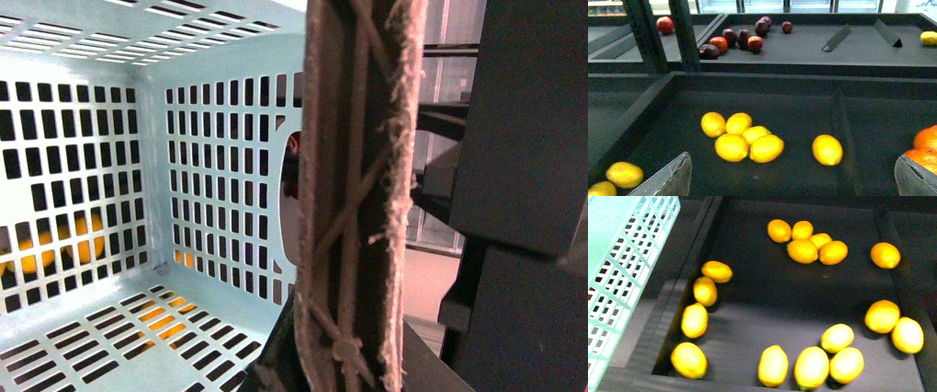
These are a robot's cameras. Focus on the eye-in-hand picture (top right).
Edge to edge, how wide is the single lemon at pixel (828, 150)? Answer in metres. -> About 0.075 metres.
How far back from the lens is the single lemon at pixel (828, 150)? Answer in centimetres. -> About 59.0 centimetres.
